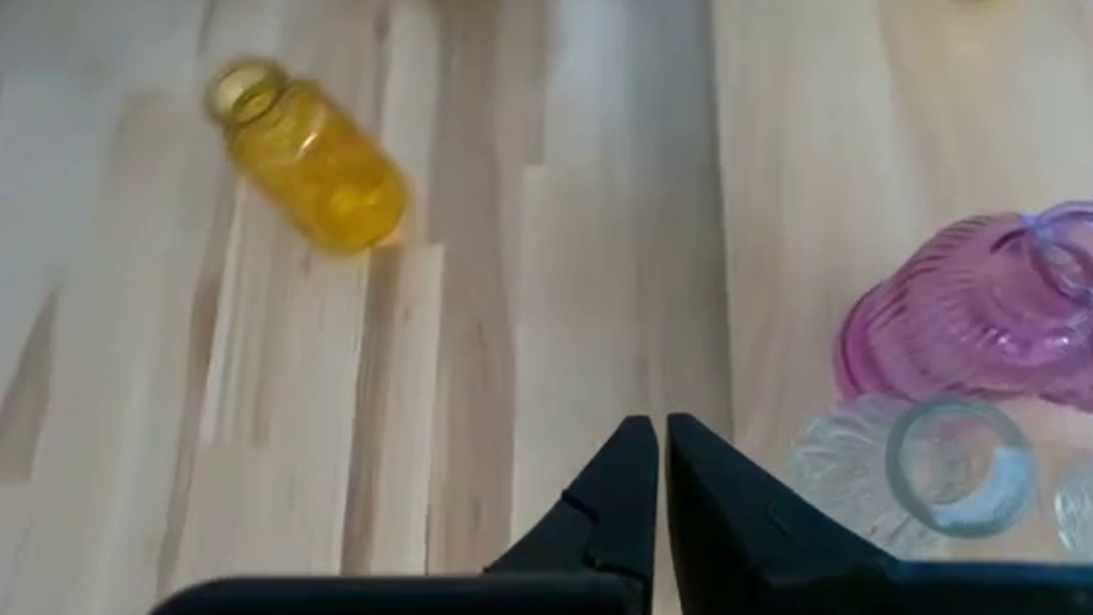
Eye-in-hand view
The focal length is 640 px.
Operator: Once the image is turned upside down by a half-turn rotation, is the yellow vase @ column 298, row 144 on the right or left of the slim pink vase @ column 983, row 324?
Robot: Right.
Operator: To stack the yellow vase @ column 298, row 144 on top of the slim pink vase @ column 983, row 324, which way across the picture must the yellow vase @ column 298, row 144 be moved, left or right?
Robot: Right.
